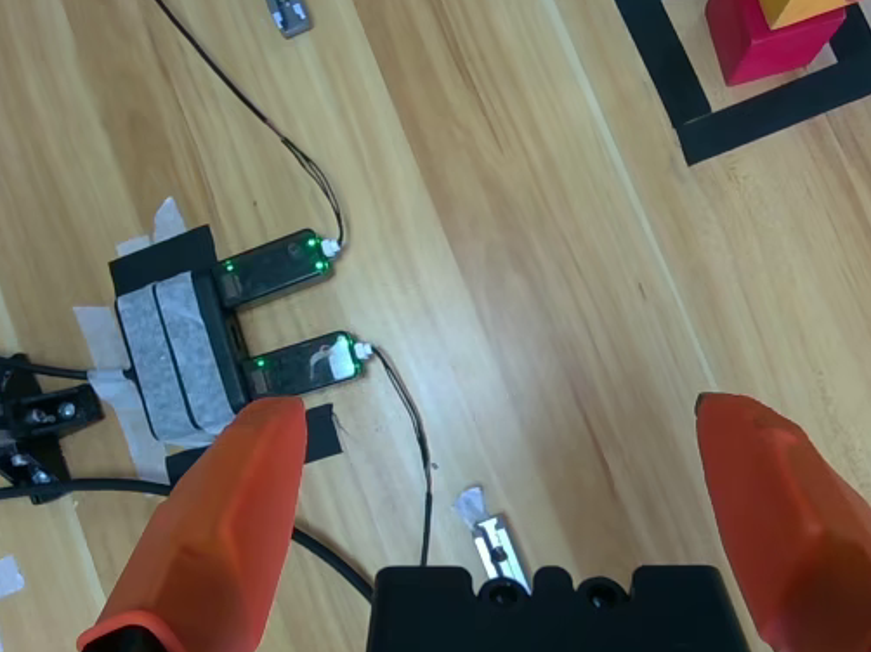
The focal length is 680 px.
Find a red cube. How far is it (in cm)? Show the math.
Location: (755, 52)
Edge pixels: (709, 4), (811, 60)
Size in pixels = √((811 − 709)² + (60 − 4)²) = 116 px
True size ≈ 5.3 cm
Distance = focal length × true size / size in pixels = 680 × 5.3 / 116 = 31.1 cm
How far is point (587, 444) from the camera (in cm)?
32.1
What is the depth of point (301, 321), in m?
0.334
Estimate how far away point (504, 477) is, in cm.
32.3
